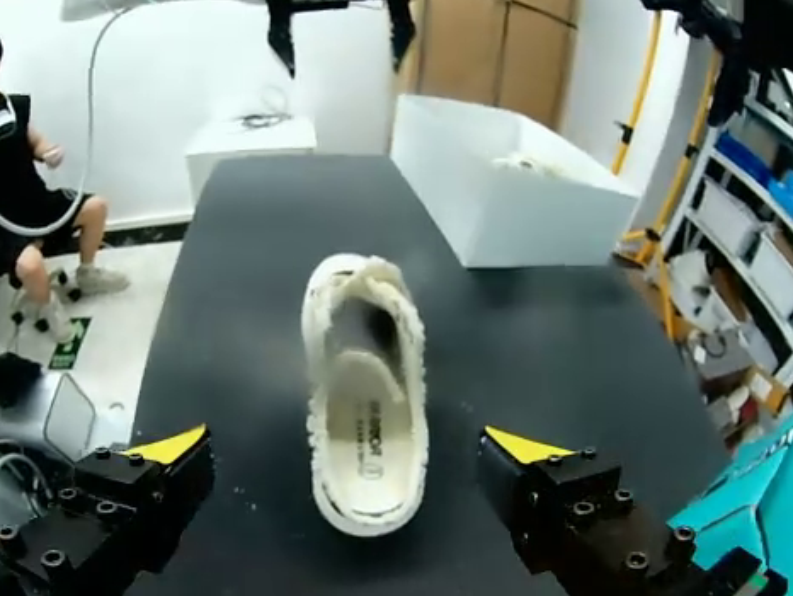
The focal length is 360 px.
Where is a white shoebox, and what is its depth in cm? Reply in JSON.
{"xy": [560, 210], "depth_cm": 39.4}
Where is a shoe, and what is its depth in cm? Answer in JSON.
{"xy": [359, 317], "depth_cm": 27.5}
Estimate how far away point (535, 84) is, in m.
1.193
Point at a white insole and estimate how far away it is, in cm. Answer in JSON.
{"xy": [371, 457], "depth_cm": 23.6}
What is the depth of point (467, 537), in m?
0.216
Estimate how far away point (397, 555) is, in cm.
20.6
